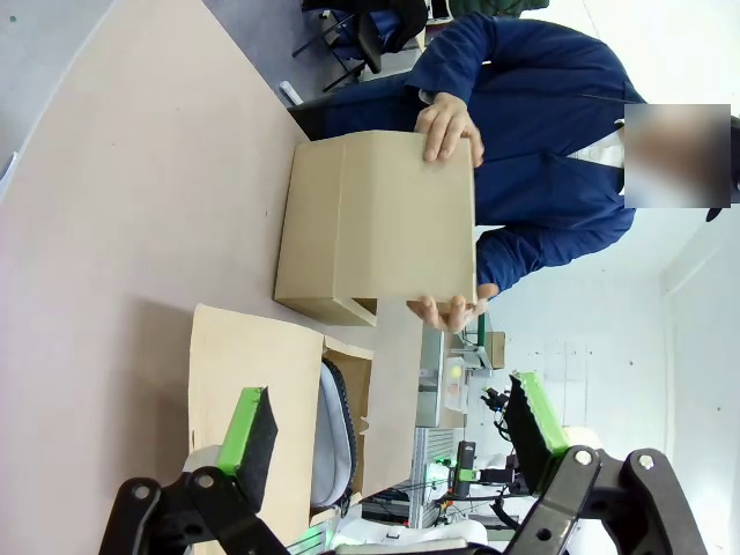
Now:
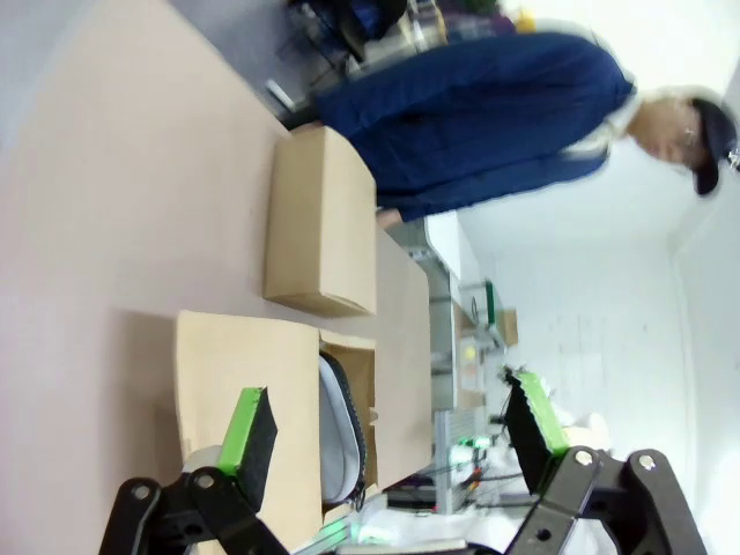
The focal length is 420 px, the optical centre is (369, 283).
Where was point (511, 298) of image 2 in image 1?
[501, 323]
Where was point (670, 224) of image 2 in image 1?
[664, 262]
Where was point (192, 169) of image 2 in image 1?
[216, 164]
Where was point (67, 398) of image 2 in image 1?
[74, 380]
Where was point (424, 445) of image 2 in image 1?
[407, 459]
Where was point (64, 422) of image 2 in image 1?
[68, 405]
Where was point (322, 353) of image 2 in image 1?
[324, 359]
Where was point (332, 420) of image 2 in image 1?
[327, 425]
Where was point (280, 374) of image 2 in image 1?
[284, 375]
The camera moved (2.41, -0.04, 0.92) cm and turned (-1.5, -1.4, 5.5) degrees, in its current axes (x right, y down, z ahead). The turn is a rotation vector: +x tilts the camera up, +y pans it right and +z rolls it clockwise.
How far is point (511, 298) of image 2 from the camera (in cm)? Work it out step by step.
In image 1: (501, 323)
Lens distortion: small
With the camera's turn undone = (501, 323) rotated by (1.5, 1.4, -5.5) degrees = (515, 299)
Disparity in x = 515 − 511 = 4 px, too small to triangulate
Estimated depth ≈ 362.4 cm
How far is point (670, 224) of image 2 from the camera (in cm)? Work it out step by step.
In image 1: (664, 262)
Lens distortion: too large to triangulate
Estimated depth ≈ 297.5 cm
